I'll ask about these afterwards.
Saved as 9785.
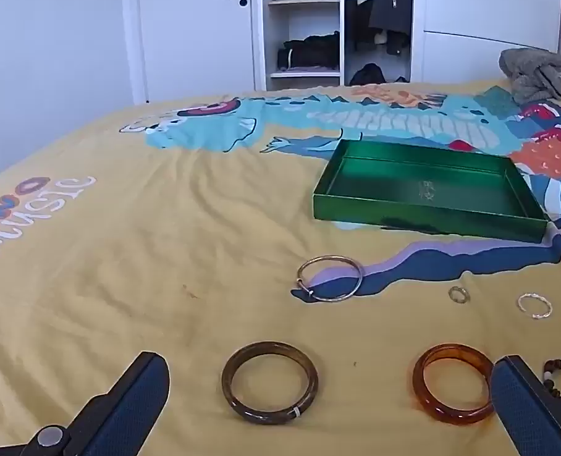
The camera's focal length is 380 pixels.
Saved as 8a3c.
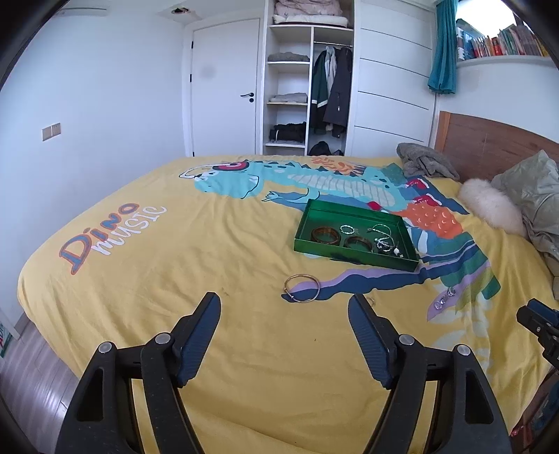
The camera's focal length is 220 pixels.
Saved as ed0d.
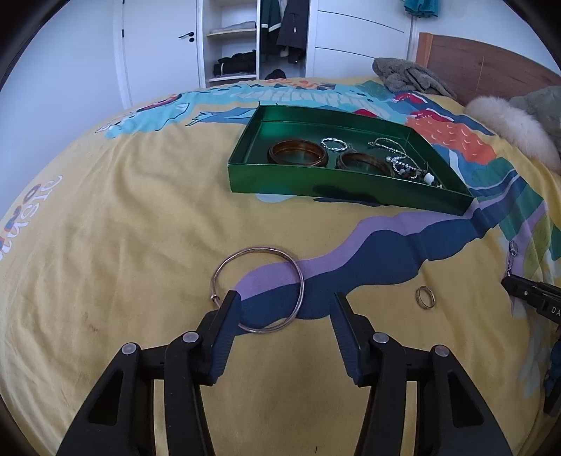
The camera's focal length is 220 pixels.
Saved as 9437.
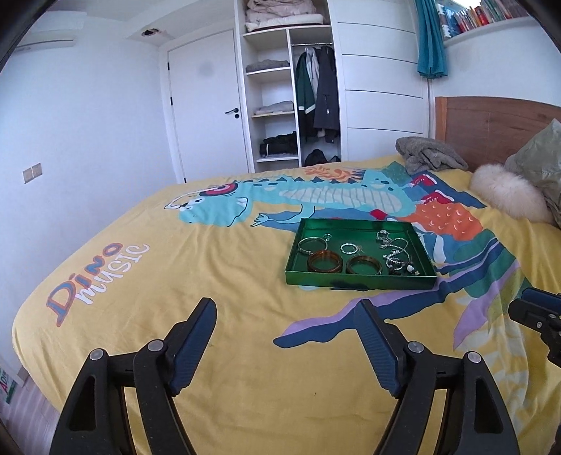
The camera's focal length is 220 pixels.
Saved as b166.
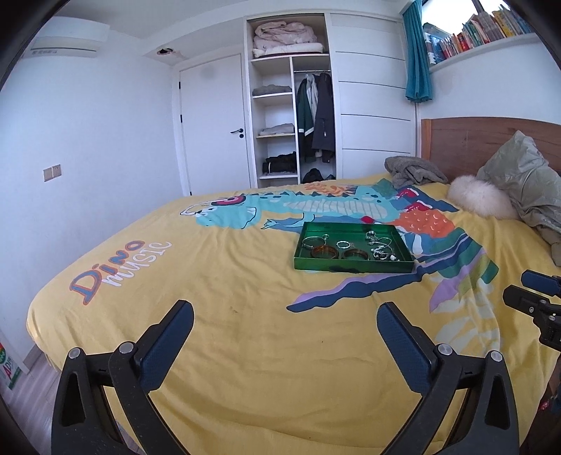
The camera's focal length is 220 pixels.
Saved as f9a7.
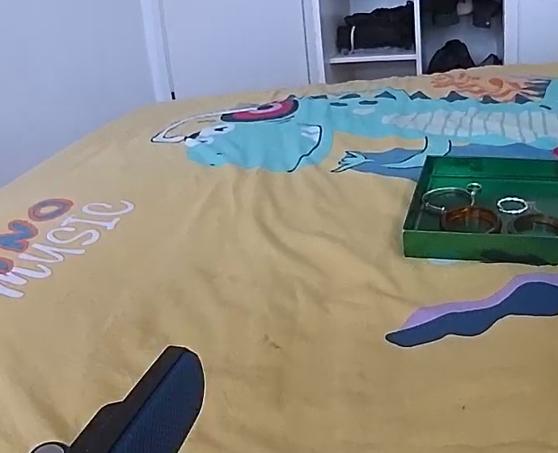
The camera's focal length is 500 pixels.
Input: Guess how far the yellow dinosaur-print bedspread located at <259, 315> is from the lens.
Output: 48.9 cm
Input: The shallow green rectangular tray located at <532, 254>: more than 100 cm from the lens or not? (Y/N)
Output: N
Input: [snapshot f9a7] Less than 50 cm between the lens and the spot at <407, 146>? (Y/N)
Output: N
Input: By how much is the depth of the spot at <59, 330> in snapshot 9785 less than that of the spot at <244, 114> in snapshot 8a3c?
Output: 171.5 cm
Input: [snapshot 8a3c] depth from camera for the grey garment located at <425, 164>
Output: 82.7 cm
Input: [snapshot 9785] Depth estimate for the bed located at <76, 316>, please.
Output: 34.4 cm
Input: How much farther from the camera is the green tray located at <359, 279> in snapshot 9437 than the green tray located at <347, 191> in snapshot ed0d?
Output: 17.0 cm
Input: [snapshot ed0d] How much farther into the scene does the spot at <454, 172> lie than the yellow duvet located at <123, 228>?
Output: 5.4 cm
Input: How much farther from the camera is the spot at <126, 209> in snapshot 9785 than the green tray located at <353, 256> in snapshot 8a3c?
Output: 9.0 cm
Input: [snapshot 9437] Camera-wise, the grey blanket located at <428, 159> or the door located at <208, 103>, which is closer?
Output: the grey blanket
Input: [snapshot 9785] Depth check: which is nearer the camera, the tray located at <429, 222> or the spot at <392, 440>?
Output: the spot at <392, 440>
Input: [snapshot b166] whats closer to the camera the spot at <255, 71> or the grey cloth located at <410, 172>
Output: the grey cloth located at <410, 172>
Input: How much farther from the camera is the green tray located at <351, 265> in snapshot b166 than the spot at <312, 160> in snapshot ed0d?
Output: 23.4 cm
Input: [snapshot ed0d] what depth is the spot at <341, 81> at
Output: 85.7 cm
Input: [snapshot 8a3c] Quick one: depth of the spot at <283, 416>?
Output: 20.8 cm
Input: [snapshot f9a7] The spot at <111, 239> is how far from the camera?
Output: 69.3 cm
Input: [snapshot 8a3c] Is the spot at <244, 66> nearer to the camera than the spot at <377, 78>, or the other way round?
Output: the spot at <377, 78>
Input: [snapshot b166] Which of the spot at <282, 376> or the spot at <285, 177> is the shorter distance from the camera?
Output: the spot at <282, 376>
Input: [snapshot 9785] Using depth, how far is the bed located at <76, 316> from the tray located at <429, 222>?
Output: 41.3 cm
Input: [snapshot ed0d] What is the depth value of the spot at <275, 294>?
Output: 14.8 cm
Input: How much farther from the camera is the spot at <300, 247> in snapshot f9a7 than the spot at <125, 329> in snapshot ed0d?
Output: 47.5 cm
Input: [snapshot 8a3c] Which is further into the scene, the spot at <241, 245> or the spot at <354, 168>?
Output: the spot at <354, 168>
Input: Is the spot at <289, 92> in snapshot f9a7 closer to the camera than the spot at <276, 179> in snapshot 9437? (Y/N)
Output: N
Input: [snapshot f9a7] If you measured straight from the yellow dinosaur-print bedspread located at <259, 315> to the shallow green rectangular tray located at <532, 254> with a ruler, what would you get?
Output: 29.3 cm
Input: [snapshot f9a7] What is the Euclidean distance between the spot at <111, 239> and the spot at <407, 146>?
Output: 50.5 cm
